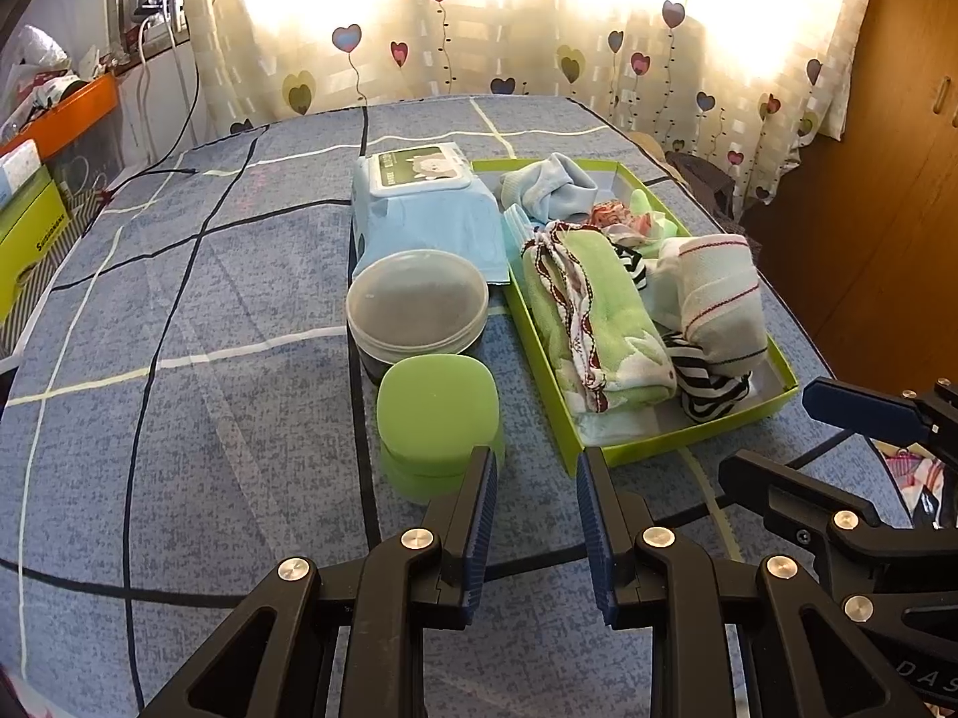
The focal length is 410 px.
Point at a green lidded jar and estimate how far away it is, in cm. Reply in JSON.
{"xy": [439, 422], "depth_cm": 15.0}
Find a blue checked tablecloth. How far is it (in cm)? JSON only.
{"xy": [201, 455], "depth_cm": 17.4}
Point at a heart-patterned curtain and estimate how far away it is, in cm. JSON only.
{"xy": [536, 41], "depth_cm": 56.6}
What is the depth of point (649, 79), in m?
0.692
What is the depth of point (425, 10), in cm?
48.8
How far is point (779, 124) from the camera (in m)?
0.711
